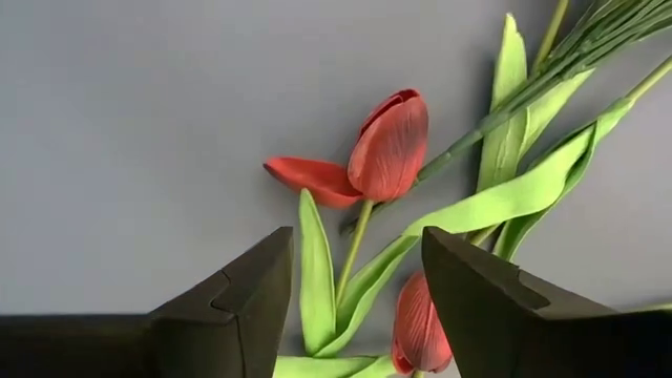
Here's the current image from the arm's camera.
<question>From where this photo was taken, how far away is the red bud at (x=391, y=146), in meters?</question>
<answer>0.137 m</answer>
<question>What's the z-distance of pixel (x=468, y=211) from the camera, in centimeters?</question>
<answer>15.7 cm</answer>
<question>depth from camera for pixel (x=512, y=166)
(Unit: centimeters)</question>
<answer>16.1 cm</answer>
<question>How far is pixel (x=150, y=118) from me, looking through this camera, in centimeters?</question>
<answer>15.8 cm</answer>
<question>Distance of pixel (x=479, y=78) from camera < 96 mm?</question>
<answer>nope</answer>
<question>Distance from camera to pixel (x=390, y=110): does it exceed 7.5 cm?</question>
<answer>yep</answer>
